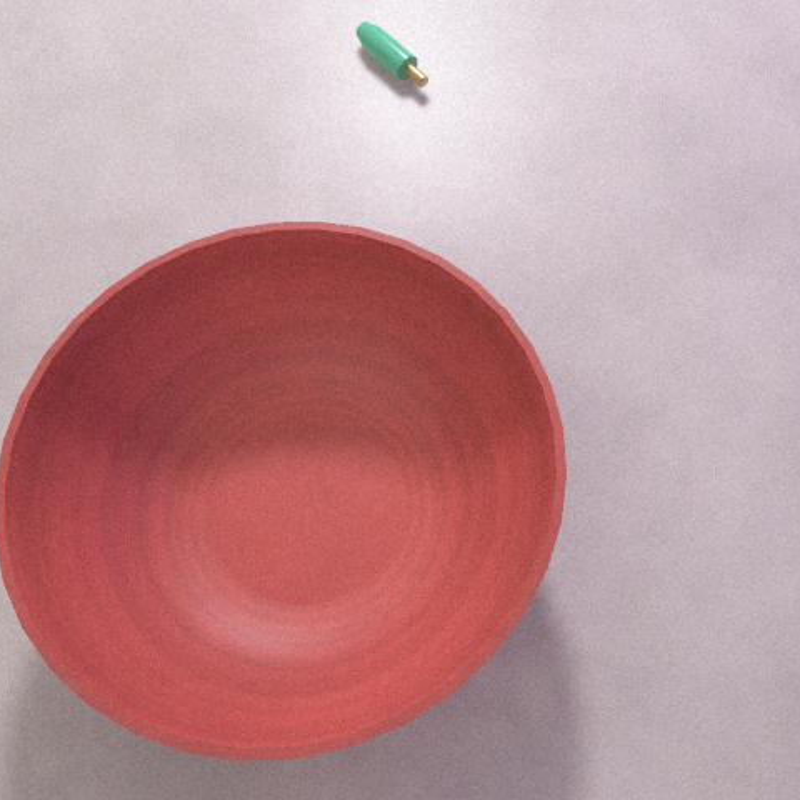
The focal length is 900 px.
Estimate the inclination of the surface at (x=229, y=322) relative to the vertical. 36 deg
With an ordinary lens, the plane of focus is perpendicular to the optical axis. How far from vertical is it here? 66 deg
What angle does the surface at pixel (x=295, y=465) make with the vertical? 90 deg
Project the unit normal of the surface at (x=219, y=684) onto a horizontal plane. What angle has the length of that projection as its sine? 48 deg
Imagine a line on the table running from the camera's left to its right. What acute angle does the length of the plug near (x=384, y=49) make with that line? 49 deg
